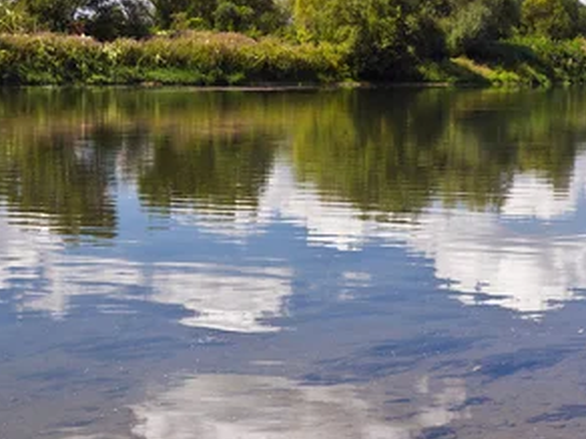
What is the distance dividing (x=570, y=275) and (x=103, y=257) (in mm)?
4713

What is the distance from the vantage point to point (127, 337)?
910 cm

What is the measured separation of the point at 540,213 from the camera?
16494mm

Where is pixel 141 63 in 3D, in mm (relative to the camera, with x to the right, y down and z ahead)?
(-9913, -10240, 79254)

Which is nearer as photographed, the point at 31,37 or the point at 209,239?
the point at 209,239

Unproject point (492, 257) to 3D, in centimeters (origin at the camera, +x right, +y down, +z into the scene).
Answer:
(210, 40, 1288)

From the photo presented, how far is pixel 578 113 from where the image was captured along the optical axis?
157 feet

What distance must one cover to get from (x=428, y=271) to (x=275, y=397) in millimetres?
4597

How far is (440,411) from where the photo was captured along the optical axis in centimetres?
739

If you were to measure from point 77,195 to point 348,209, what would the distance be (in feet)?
13.7

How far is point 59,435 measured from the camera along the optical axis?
6.83 m

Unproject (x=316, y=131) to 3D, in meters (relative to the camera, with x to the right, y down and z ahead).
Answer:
(0.64, -2.44, 33.68)

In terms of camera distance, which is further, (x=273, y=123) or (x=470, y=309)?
(x=273, y=123)

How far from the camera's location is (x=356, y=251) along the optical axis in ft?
43.0

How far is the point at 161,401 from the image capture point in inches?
296

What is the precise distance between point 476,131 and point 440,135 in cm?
237

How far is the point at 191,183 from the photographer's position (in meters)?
19.7

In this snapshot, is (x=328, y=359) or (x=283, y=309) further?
(x=283, y=309)

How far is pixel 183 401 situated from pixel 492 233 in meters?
7.69

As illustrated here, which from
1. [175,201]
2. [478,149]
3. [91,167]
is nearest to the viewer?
[175,201]

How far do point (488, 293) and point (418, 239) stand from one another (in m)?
3.00

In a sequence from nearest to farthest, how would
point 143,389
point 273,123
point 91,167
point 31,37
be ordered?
point 143,389
point 91,167
point 273,123
point 31,37

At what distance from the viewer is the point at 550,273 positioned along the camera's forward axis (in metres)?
12.0
